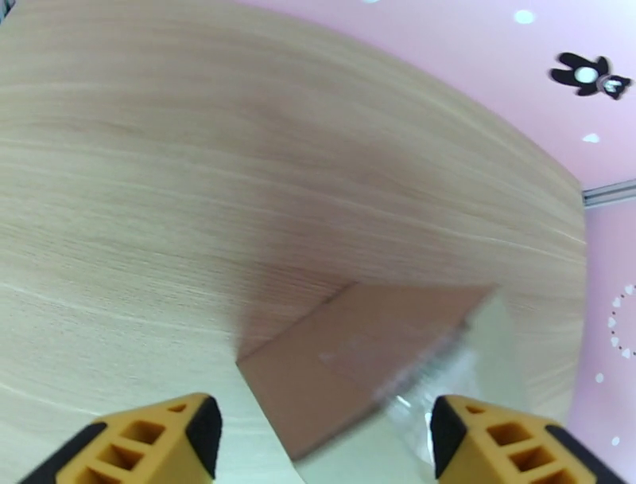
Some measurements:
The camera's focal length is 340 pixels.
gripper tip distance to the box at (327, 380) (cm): 7
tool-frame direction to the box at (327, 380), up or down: down
